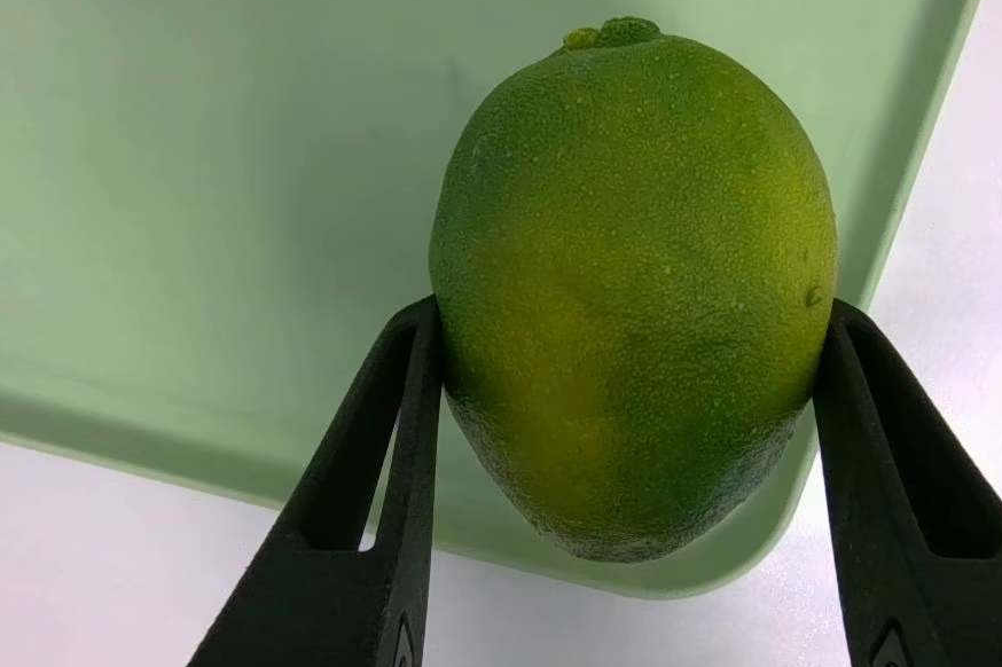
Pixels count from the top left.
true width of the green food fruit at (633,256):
62 millimetres.
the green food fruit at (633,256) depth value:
98 millimetres.
